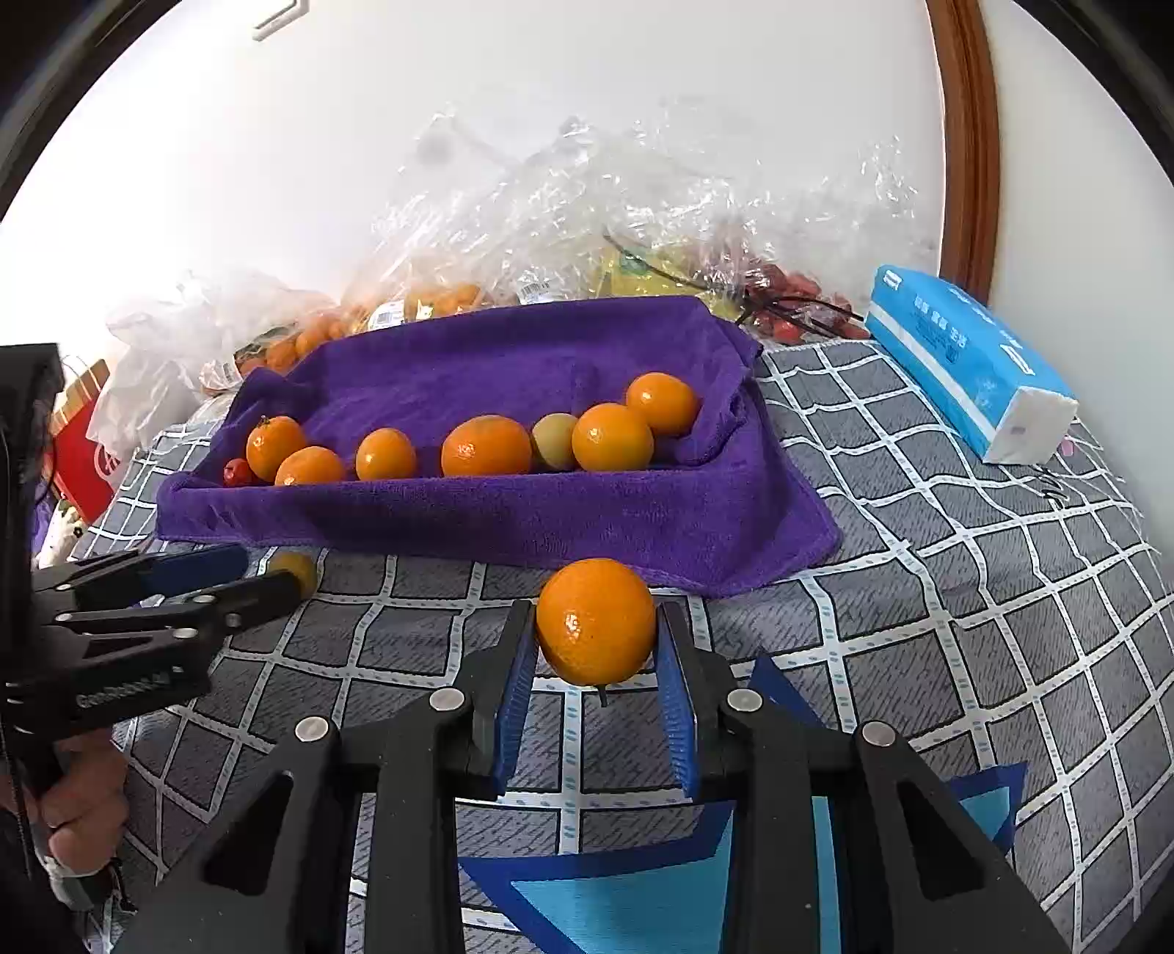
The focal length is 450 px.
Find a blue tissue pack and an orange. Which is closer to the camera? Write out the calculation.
Blue tissue pack: at (976, 389), depth ≈ 17.8 cm
Orange: at (596, 614), depth ≈ 10.3 cm
Depths: 10.3 < 17.8
Closer to the camera: orange
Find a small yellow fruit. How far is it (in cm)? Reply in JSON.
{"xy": [552, 432], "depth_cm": 20.3}
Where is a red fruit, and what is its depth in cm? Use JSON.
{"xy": [238, 475], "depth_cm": 22.3}
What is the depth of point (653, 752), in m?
0.118
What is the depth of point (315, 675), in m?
0.143
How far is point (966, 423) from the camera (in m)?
0.190
